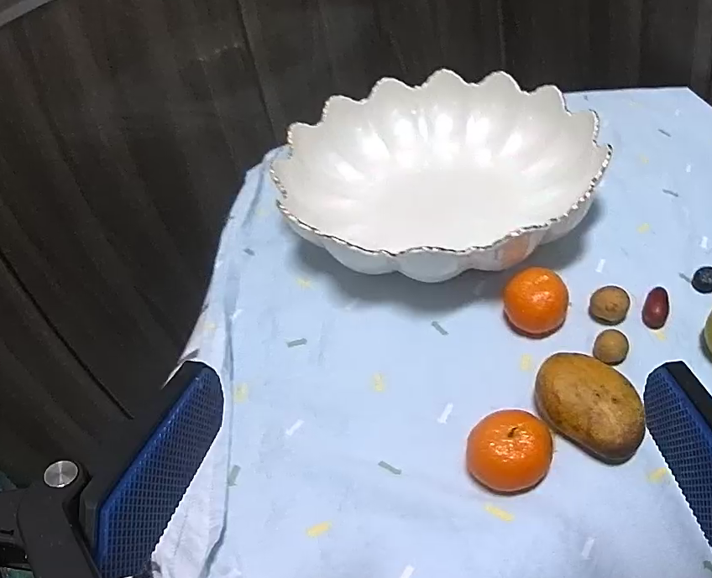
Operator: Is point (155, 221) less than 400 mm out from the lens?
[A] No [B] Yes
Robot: A
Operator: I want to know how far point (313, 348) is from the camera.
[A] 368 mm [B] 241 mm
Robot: A
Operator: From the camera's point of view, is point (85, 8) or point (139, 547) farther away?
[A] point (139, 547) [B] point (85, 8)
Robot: B
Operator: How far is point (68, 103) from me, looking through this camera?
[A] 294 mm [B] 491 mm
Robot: B
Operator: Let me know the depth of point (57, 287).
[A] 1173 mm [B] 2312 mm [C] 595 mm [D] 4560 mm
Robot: C
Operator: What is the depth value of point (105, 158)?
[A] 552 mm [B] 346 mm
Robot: A
